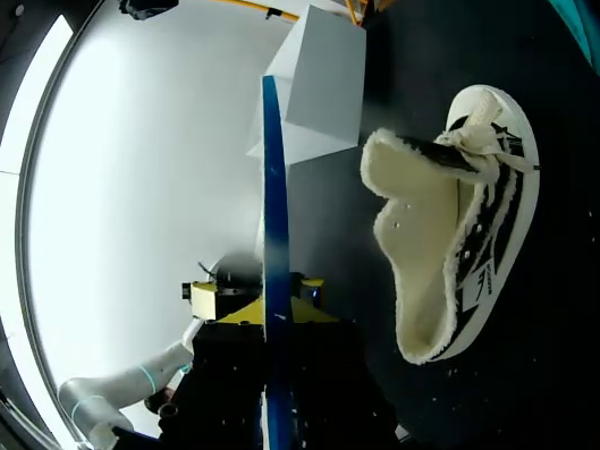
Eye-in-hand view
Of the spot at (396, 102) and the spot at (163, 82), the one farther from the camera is the spot at (163, 82).
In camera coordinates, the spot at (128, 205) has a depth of 48.4 inches.
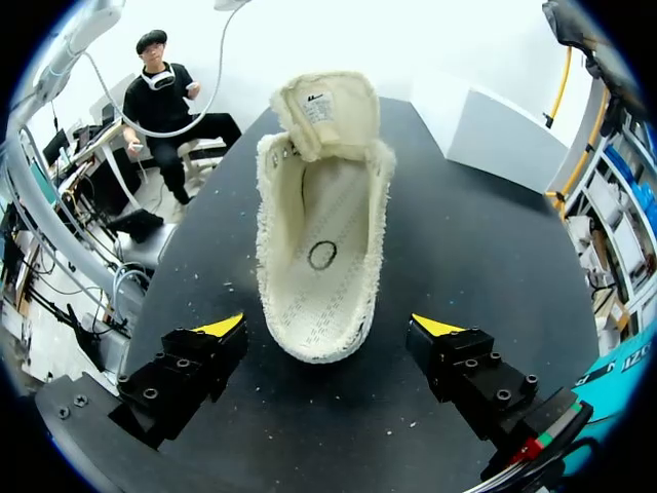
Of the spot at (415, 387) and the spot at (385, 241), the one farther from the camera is the spot at (385, 241).
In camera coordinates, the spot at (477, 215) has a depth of 9.5 inches.
